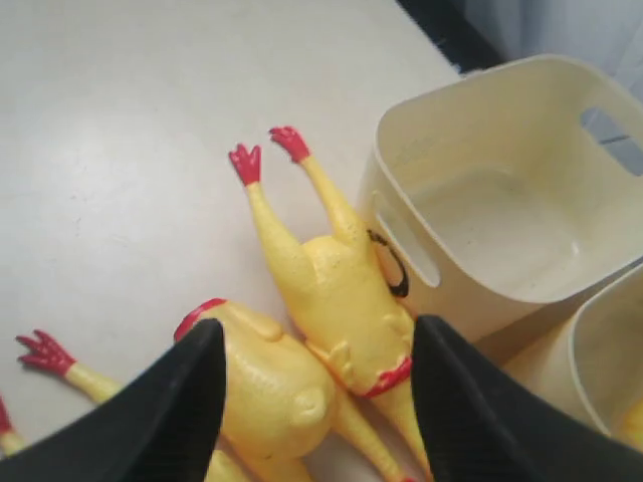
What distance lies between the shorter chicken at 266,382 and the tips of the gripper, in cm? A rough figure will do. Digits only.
21

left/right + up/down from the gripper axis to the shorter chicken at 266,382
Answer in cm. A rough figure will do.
left by 3, down by 13

